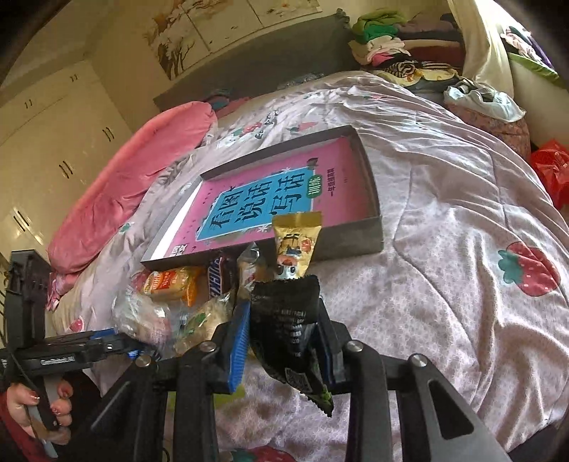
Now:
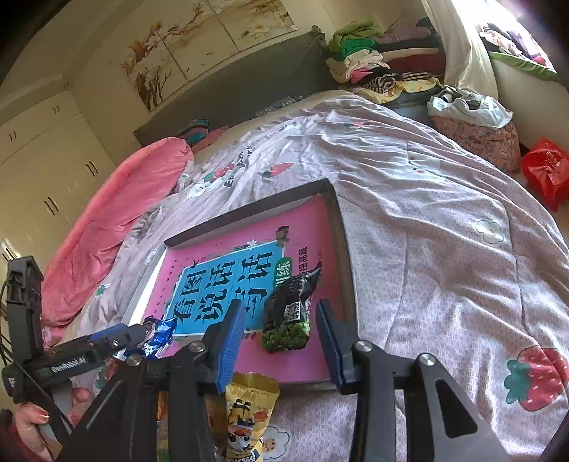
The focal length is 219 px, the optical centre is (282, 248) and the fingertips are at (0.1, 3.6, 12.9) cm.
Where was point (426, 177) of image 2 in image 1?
[429, 132]
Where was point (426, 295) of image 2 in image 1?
[427, 200]
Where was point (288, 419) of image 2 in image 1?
[321, 282]
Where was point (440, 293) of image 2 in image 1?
[437, 202]
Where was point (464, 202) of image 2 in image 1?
[456, 147]
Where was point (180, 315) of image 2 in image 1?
[219, 223]
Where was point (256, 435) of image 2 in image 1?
[300, 267]
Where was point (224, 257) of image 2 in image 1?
[261, 180]
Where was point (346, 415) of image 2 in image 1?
[371, 277]
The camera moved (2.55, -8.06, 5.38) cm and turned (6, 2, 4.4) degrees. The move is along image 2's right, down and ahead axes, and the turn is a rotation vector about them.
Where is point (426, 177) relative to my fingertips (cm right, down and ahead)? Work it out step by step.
In image 1: (429, 132)
Lens distortion: too large to triangulate
Depth ≈ 21.5 cm
Right of the camera ≈ 17.7 cm
Down from the camera ≈ -8.8 cm
Offset = (right, down, depth) − fingertips = (17.7, -8.8, 21.5) − (0.1, 3.6, 12.9) = (17.6, -12.4, 8.6) cm
Is that point where the fingertips would close? no
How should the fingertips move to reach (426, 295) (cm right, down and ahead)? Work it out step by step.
In image 1: (427, 200)
Lens distortion: too large to triangulate
Depth ≈ 14.6 cm
Right of the camera ≈ 11.7 cm
Down from the camera ≈ 3.8 cm
Offset = (right, down, depth) − fingertips = (11.7, 3.8, 14.6) − (0.1, 3.6, 12.9) = (11.6, 0.2, 1.7) cm
Is that point where the fingertips would close? no
